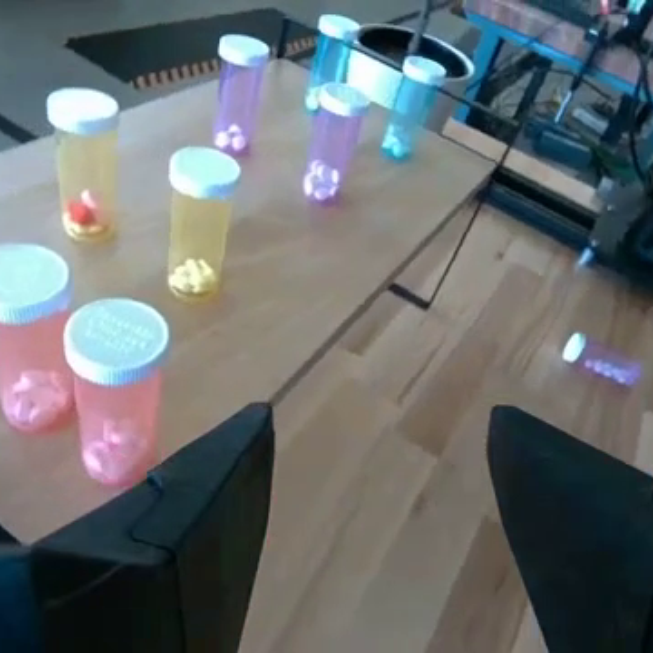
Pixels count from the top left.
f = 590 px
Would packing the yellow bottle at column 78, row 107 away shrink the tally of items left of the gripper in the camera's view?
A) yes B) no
A
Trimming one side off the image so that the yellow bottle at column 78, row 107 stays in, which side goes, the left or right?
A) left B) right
B
